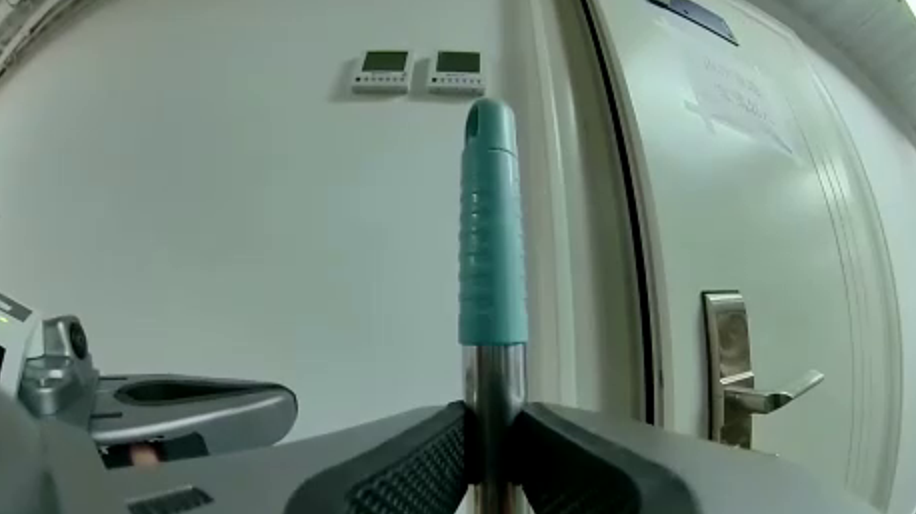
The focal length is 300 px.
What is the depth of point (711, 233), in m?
0.347
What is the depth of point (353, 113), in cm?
38.7
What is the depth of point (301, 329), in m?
0.302
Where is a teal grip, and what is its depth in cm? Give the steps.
Pixel: (489, 241)
Edges: (460, 222), (520, 222)
Apparent span = 520 - 460 = 60 px
Actual span ≈ 2.2 cm
Distance = focal length × actual span / apparent span = 300 × 2.2 / 60 = 11.0 cm
